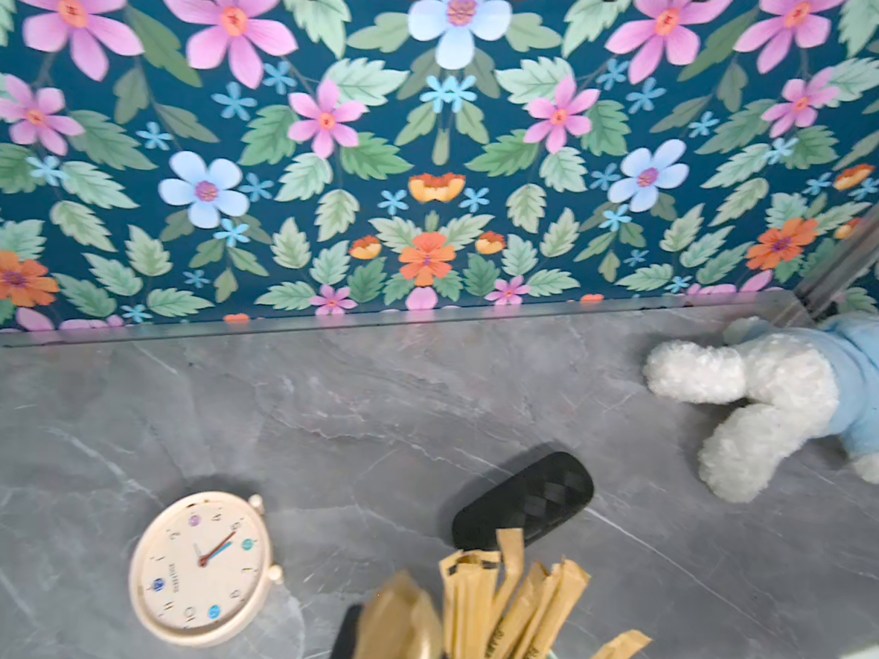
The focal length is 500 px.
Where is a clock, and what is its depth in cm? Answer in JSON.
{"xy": [202, 563], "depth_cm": 46.1}
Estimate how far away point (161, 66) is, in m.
0.436
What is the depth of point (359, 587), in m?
0.483
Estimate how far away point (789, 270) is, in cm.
73.5
